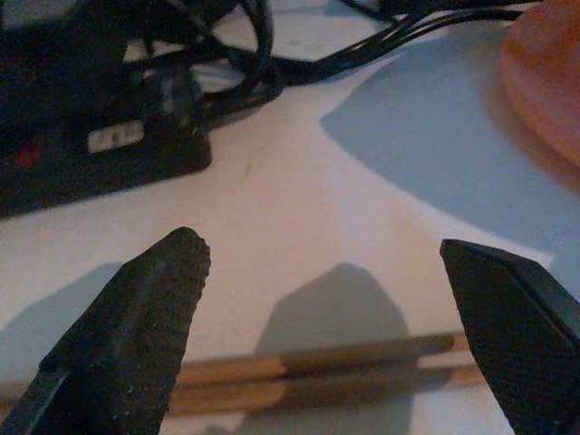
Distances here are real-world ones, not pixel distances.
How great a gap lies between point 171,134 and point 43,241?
0.243ft

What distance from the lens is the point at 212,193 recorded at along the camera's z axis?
0.17 m

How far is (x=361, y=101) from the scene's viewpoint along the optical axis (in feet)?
0.67

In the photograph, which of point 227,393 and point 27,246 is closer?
point 227,393

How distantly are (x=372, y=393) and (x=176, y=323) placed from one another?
0.197 ft

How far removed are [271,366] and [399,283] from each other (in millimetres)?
50

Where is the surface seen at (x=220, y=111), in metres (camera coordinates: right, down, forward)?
(-0.040, -0.060, 0.203)

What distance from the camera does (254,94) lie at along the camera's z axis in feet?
0.68

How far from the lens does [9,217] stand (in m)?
0.17

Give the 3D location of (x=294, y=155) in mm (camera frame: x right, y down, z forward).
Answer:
(0, -32, 182)

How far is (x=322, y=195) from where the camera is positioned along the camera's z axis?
16.0 cm

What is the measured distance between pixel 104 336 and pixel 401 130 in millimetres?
162

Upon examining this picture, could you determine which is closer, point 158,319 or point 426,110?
point 158,319

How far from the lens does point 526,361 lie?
6.8cm

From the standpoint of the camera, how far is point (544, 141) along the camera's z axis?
0.16 metres

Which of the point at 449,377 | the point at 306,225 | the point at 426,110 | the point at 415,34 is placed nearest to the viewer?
the point at 449,377

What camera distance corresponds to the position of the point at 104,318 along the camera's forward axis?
6.5cm

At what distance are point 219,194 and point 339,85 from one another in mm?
105

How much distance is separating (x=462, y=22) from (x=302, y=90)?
0.403ft

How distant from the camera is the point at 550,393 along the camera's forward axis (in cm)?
6.2

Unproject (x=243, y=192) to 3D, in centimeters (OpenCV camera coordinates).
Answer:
(-2.3, -1.3, 16.8)

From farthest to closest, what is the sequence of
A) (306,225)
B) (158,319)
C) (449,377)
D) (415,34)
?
(415,34)
(306,225)
(449,377)
(158,319)

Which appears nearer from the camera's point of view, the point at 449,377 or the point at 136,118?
the point at 449,377
